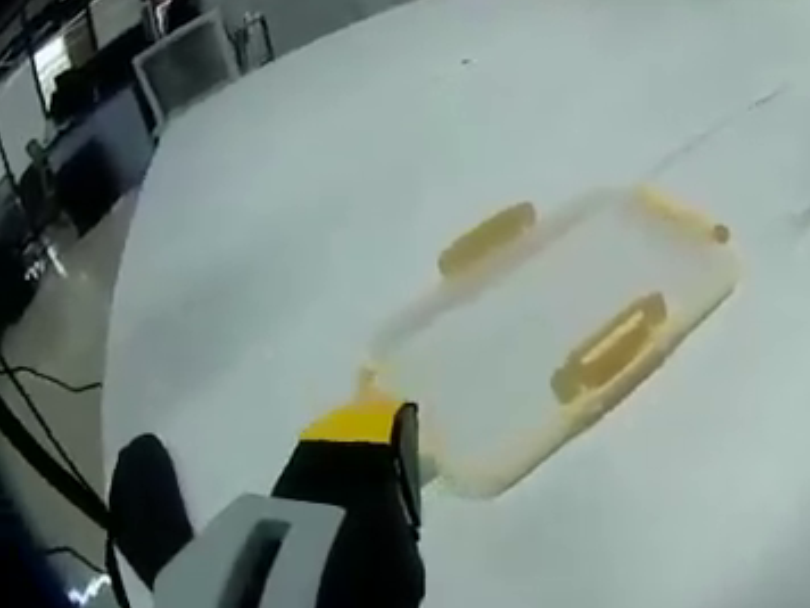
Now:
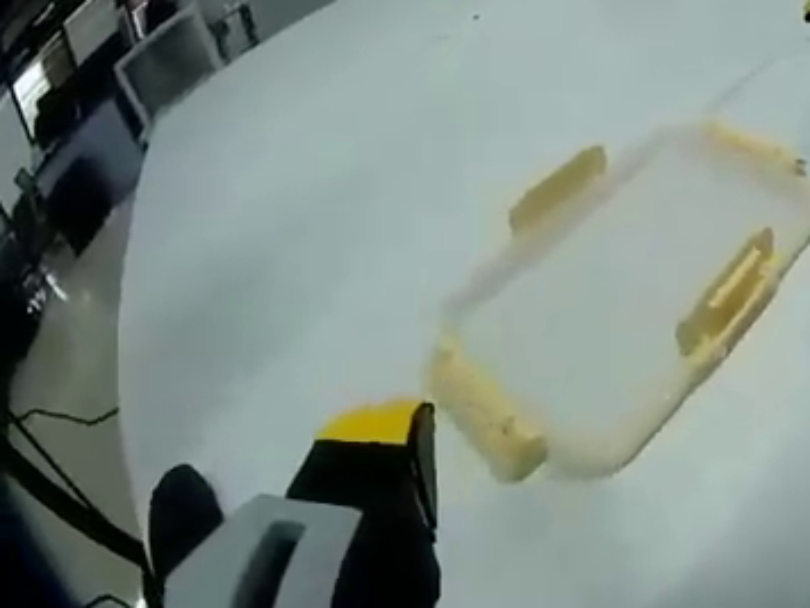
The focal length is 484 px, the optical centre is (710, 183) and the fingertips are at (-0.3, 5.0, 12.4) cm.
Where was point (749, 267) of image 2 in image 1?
[632, 329]
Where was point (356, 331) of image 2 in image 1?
[308, 344]
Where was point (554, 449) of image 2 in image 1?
[444, 470]
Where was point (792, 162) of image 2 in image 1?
[712, 230]
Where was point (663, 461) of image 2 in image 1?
[535, 493]
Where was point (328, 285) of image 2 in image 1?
[293, 300]
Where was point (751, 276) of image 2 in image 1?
[637, 337]
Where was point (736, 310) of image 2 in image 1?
[619, 367]
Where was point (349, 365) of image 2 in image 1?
[298, 373]
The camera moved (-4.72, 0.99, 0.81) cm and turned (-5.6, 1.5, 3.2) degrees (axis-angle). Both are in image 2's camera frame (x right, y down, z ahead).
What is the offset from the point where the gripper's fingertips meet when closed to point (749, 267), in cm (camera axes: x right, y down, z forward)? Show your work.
Same point in image 1: (632, 329)
Lens distortion: small
Corrected for the turn = (632, 329) rotated by (5.6, -1.5, -3.2) degrees = (628, 284)
Disparity in x = 628 - 749 = -121 px
Pixels from centre = 628 - 710 = -82 px
Depth = (focal length * move right - pixels from centre * move ahead) / disparity = (484 * (-4.72) - (-82) * 0.81) / (-121) = (-2284.48 - (-66.42)) / (-121) = -2218.06 / (-121) = 18.3 cm
Right of the camera = (x - centre x) * depth / focal length = (749 - 710) * 18.3 / 484 = 1.5 cm
Down from the camera = (y - centre y) * depth / focal length = (267 - 183) * 18.3 / 484 = 3.2 cm
From the fingertips = (right, down, depth) - fingertips = (1.5, 3.2, 18.3) - (-0.3, 5.0, 12.4) = (1.8, -1.8, 5.9) cm
Between the fingers? no
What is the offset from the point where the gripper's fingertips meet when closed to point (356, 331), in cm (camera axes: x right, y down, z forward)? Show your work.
Same point in image 1: (308, 344)
Lens distortion: too large to triangulate
Depth by eye: about 18.2 cm
Right of the camera: about -17.4 cm
Down from the camera: about 7.3 cm
From the fingertips = (right, down, depth) - fingertips = (-17.4, 7.3, 18.2) - (-0.3, 5.0, 12.4) = (-17.1, 2.3, 5.8) cm
Between the fingers? no
